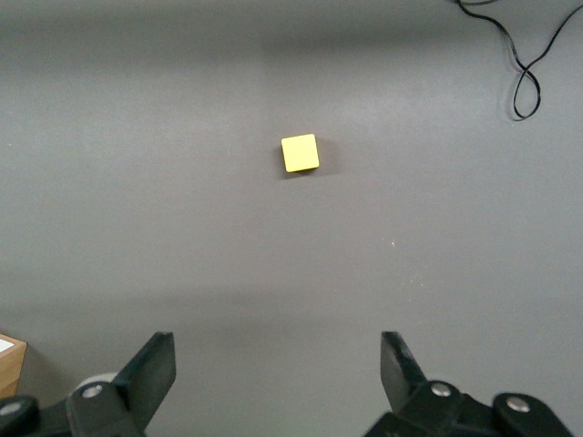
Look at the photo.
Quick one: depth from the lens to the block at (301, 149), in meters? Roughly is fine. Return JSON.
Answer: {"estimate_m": 0.52}
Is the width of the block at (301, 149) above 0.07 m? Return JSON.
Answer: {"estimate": false}
